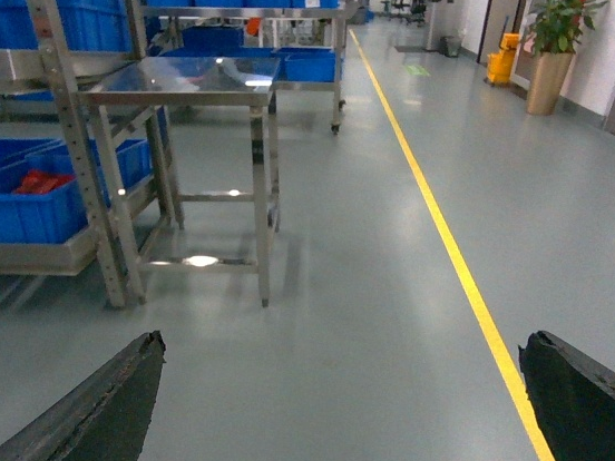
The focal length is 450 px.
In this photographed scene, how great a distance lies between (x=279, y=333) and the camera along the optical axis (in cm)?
153.6

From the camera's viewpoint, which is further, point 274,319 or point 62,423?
point 274,319

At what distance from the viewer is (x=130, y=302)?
5.497 ft

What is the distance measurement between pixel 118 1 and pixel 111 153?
736 millimetres

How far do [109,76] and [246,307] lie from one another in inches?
36.22

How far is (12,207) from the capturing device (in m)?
1.31

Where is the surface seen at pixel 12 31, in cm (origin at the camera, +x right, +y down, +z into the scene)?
(-98.6, -66.6, 149.5)

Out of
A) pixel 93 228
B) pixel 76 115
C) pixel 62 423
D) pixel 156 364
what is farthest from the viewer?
pixel 93 228

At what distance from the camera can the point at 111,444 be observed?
7.5 centimetres

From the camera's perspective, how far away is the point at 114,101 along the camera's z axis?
4.174ft

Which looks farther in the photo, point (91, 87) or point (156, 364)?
point (91, 87)

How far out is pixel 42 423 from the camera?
6.8cm

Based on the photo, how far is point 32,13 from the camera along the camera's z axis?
3.688 ft

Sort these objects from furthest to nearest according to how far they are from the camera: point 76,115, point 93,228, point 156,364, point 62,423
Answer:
point 93,228
point 76,115
point 156,364
point 62,423

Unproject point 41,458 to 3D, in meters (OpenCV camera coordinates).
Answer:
(-0.037, 0.032, 0.061)

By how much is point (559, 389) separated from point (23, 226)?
1549 millimetres

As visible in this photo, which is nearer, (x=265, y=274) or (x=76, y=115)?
(x=76, y=115)

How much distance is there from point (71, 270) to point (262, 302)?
25.65 inches

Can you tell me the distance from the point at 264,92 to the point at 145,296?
35.51 inches

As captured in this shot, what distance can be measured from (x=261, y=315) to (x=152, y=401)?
1554 mm

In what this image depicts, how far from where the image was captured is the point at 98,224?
1.44m

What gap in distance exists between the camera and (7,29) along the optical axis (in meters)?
1.49

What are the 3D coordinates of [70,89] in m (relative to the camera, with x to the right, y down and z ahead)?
(-0.654, -0.389, 1.232)
